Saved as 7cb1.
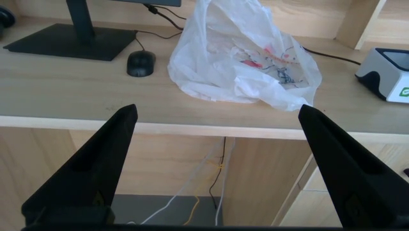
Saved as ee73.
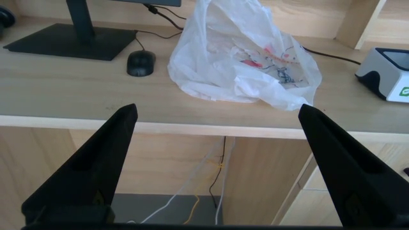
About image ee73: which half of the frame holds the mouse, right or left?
left
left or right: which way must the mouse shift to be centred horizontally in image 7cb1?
right
